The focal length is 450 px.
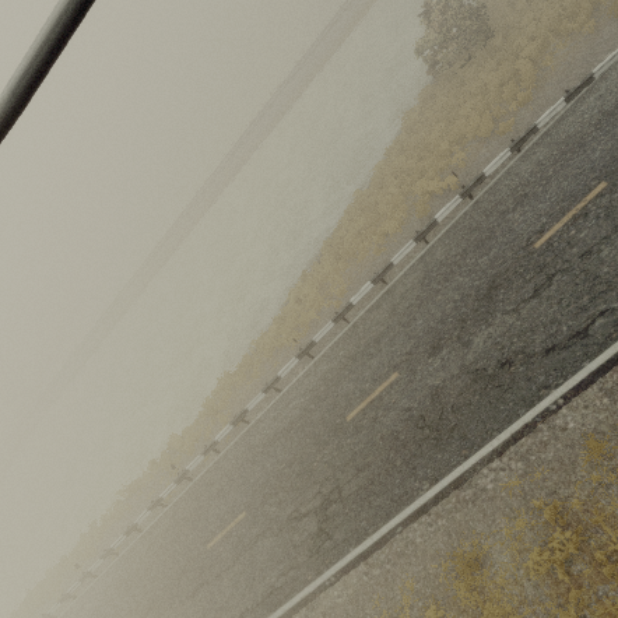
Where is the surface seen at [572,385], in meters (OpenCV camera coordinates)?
(5.80, 1.74, 10.61)

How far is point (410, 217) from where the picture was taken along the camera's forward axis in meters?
18.6

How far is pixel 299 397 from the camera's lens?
17.0 meters

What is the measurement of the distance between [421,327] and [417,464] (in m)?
4.35

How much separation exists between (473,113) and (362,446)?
13545mm

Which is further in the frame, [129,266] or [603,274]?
[129,266]

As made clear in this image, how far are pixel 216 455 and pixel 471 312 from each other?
40.5 feet

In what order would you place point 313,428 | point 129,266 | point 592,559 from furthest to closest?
point 129,266 > point 313,428 > point 592,559

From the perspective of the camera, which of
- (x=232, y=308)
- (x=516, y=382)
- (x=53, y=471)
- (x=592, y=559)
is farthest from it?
(x=53, y=471)

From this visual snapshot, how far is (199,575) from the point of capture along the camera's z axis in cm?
1548

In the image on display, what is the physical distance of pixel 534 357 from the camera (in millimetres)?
11505

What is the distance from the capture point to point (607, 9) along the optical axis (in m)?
17.0

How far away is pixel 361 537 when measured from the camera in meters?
12.0

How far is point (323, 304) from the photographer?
1917cm

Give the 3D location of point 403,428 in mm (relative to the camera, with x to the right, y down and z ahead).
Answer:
(2605, 3435, 12931)

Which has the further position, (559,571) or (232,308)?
(232,308)

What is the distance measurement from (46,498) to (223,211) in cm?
2898

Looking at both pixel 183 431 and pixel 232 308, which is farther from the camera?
pixel 232 308

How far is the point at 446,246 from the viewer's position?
1583 cm
